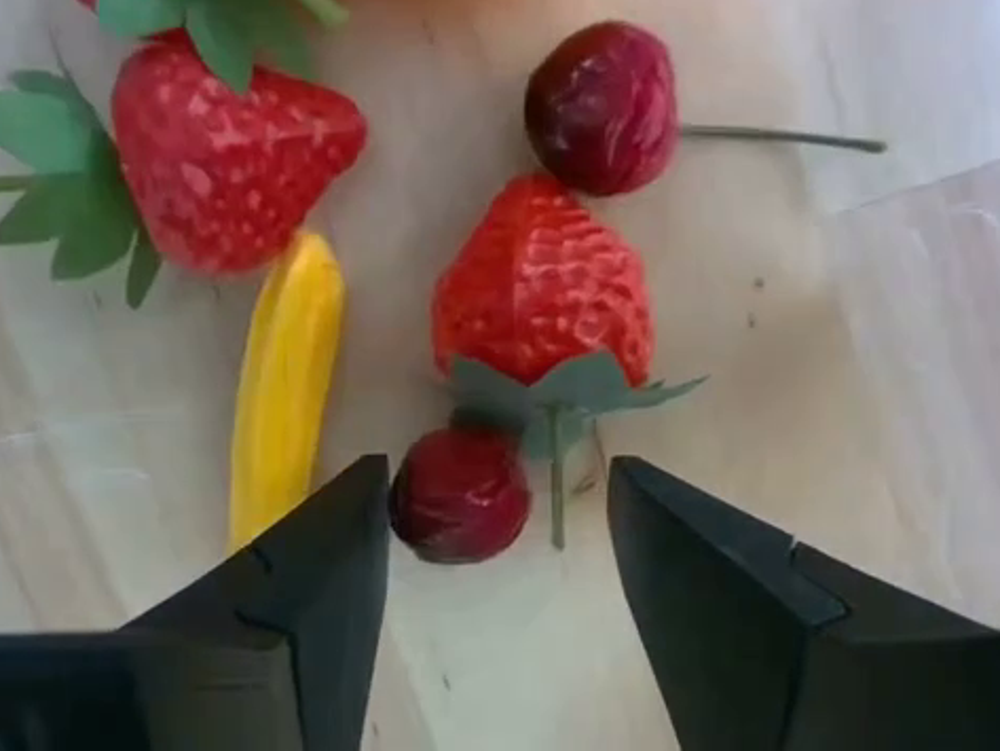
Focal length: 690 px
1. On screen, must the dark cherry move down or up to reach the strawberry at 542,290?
up
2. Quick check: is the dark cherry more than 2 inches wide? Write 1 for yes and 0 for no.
0
